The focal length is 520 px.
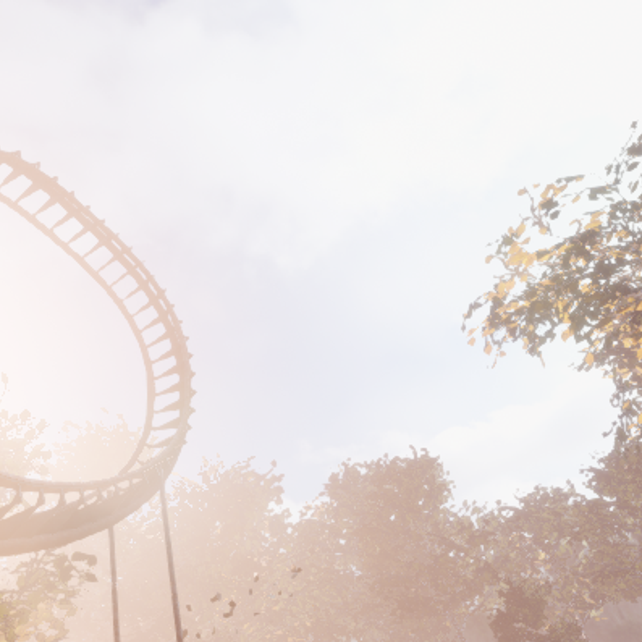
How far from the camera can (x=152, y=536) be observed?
65888mm

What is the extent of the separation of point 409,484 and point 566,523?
20048mm

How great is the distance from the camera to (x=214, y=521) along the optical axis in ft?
246

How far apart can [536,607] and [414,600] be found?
1415 centimetres

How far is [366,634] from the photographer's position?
256 ft

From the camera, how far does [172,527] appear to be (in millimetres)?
64941

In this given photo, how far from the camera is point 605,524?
5885cm

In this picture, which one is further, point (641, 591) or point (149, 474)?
point (641, 591)

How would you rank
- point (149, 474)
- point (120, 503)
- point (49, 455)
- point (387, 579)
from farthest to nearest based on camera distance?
point (387, 579)
point (49, 455)
point (149, 474)
point (120, 503)

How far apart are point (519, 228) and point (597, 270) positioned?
5483 millimetres

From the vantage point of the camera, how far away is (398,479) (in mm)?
65416

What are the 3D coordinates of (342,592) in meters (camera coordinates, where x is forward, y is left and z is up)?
(73.84, -2.51, -37.67)

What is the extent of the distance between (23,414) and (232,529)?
48.5 m

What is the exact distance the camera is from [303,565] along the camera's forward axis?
221ft

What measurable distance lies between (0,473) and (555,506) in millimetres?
69528

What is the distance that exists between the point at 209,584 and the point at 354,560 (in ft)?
98.9

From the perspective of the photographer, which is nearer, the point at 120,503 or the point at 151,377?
the point at 120,503

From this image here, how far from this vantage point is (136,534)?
60792 millimetres

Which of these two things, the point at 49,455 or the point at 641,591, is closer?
the point at 49,455

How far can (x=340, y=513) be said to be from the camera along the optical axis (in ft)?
264

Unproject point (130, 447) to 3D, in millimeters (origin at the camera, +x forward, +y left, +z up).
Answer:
(66881, 25380, -16571)

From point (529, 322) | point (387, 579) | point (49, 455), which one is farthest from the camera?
point (387, 579)

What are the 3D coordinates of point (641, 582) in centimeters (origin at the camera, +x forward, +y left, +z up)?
(5463, -3107, -2563)
